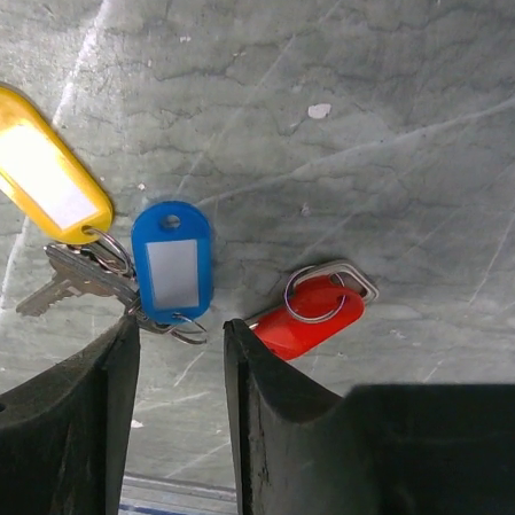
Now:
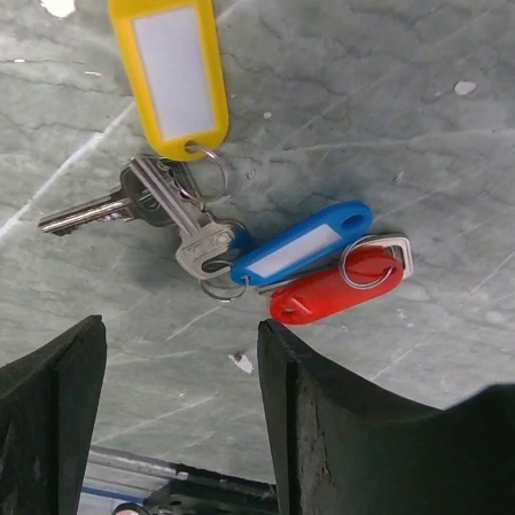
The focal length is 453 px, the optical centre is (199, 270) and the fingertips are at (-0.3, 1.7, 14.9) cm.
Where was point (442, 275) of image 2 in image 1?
[420, 291]
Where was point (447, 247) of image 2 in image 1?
[408, 262]
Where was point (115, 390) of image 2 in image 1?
[157, 431]
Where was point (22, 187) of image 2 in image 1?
out of view
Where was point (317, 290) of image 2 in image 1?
[280, 328]
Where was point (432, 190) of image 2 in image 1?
[351, 212]
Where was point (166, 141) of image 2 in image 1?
[65, 230]
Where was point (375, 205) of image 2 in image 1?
[298, 239]
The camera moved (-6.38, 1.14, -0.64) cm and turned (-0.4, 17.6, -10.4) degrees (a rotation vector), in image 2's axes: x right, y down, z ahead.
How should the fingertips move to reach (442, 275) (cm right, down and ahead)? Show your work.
Match in image 1: (420, 291)
Lens distortion: small
With the camera's turn undone = (420, 291) rotated by (0.4, -17.6, 10.4) degrees = (260, 310)
Shift in x = 260 - 442 = -182 px
Pixels from centre = 260 - 199 = 61 px
Depth = (focal length * move right - pixels from centre * move ahead) / shift = (453 * (-6.38) - 61 * (-0.64)) / (-182) = (-2890.14 - (-39.04)) / (-182) = -2851.1 / (-182) = 15.7 cm
Right of the camera = (x - centre x) * depth / focal length = (442 - 199) * 15.7 / 453 = 8.4 cm
Down from the camera = (y - centre y) * depth / focal length = (275 - 270) * 15.7 / 453 = 0.2 cm
Offset = (right, down, depth) - fingertips = (8.4, 0.2, 15.7) - (-0.3, 1.7, 14.9) = (8.7, -1.5, 0.8) cm
Between the fingers? no
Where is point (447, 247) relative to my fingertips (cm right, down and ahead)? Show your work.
Match in image 1: (408, 262)
Lens distortion: small
With the camera's turn undone = (408, 262) rotated by (0.4, -17.6, 10.4) degrees = (255, 282)
Shift in x = 255 - 447 = -192 px
Pixels from centre = 255 - 199 = 56 px
Depth = (focal length * move right - pixels from centre * move ahead) / shift = (453 * (-6.38) - 56 * (-0.64)) / (-192) = (-2890.14 - (-35.84)) / (-192) = -2854.3 / (-192) = 14.9 cm
Right of the camera = (x - centre x) * depth / focal length = (447 - 199) * 14.9 / 453 = 8.2 cm
Down from the camera = (y - centre y) * depth / focal length = (247 - 270) * 14.9 / 453 = -0.8 cm
Offset = (right, down, depth) - fingertips = (8.2, -0.8, 14.9) - (-0.3, 1.7, 14.9) = (8.5, -2.5, 0.0) cm
Between the fingers? no
